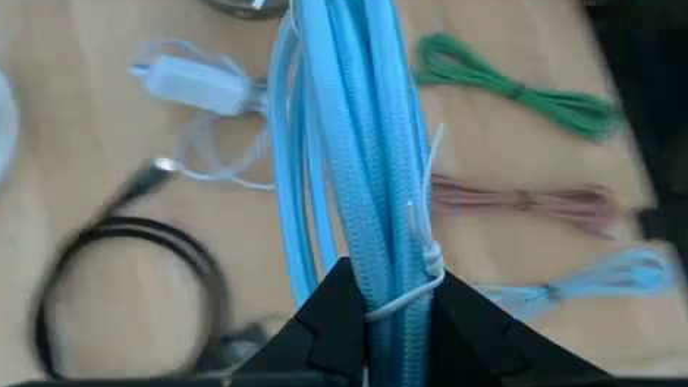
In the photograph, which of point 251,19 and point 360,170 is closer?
point 360,170

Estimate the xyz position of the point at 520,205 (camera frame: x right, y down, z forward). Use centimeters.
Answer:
(12.8, 0.9, 34.6)

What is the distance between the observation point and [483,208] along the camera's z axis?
1.131ft

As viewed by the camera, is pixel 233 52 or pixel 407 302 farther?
pixel 233 52

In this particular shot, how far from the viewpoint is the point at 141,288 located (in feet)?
1.011

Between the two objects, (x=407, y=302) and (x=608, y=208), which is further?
(x=608, y=208)

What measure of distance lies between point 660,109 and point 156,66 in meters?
0.426

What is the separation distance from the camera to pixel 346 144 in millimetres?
91

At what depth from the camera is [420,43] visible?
0.354m

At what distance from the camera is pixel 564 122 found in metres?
0.357

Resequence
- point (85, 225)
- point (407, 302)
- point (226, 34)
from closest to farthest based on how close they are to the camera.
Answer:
point (407, 302), point (85, 225), point (226, 34)

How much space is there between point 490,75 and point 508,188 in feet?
0.279

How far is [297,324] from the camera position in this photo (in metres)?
0.074

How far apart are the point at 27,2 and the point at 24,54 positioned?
3.9 cm

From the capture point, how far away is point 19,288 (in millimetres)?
299

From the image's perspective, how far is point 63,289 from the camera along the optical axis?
0.991 ft

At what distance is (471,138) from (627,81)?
140mm

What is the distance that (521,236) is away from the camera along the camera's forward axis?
1.132ft

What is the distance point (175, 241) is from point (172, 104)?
0.310ft

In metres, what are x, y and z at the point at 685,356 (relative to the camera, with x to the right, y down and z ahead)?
(0.250, 0.120, 0.346)

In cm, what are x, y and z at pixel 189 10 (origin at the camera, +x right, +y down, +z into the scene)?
(-11.1, -13.1, 33.9)

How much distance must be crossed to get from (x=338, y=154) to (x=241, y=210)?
243 mm

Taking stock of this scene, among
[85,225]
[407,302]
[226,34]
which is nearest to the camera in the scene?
[407,302]
